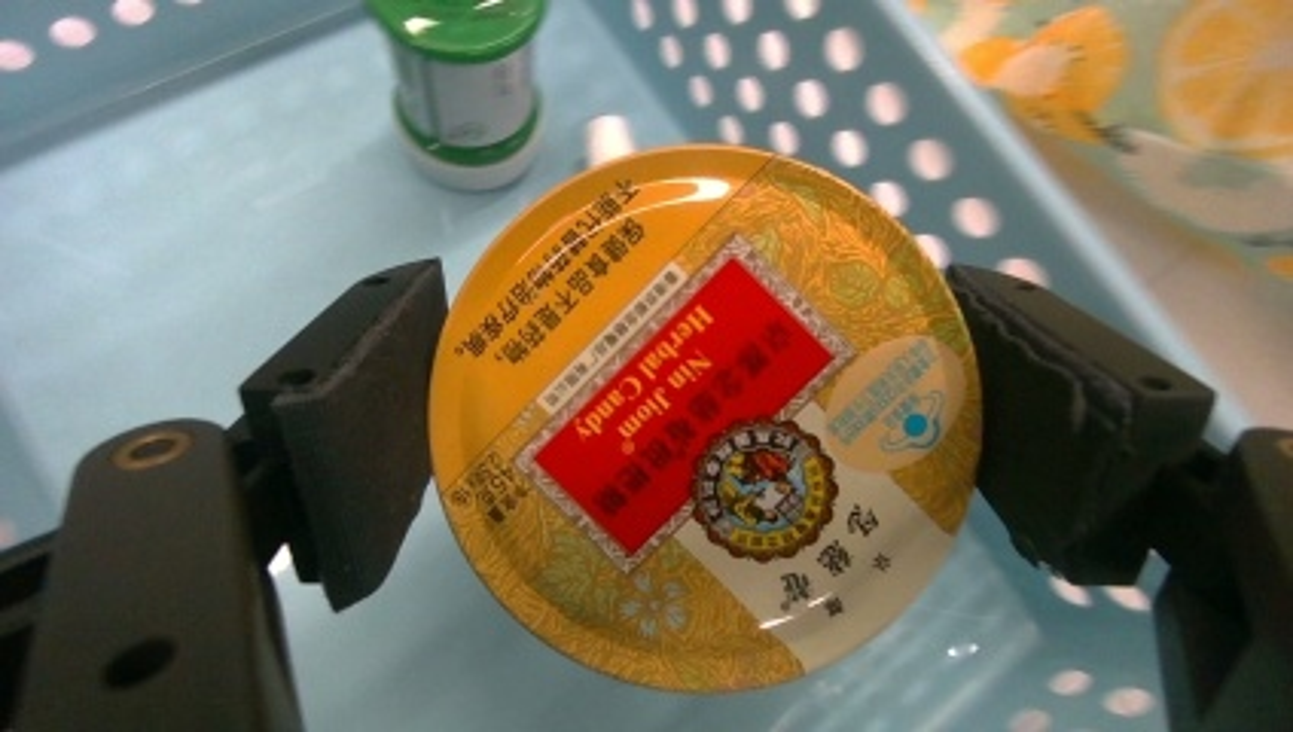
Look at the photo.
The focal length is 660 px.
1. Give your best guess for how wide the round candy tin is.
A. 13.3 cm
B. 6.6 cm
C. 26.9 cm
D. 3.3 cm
B.
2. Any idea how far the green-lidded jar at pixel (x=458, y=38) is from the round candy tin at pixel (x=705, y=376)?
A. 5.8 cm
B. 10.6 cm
B.
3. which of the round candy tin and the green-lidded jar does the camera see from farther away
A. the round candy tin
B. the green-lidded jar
B.
